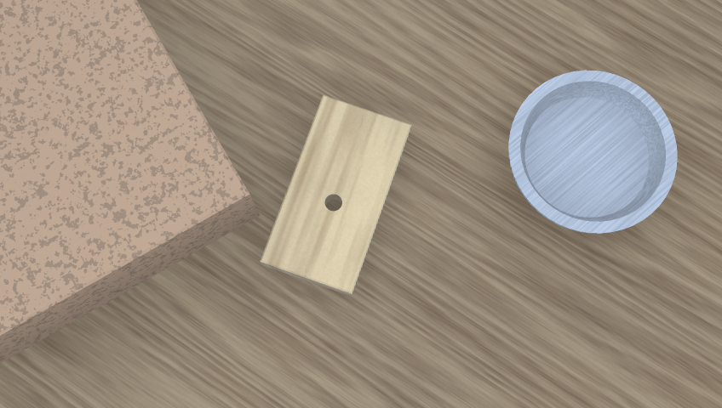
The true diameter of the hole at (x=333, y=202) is 6 mm.
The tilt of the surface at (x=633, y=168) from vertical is 90 degrees.
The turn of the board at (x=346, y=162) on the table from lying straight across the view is 71 degrees.
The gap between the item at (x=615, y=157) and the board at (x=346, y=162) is 33 mm.
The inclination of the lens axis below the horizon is 78 degrees.
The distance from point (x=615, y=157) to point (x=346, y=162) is 93 mm.
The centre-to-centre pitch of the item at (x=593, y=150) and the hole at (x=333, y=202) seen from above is 89 mm.
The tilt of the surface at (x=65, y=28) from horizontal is 0 degrees.
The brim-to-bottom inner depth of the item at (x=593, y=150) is 8 mm.
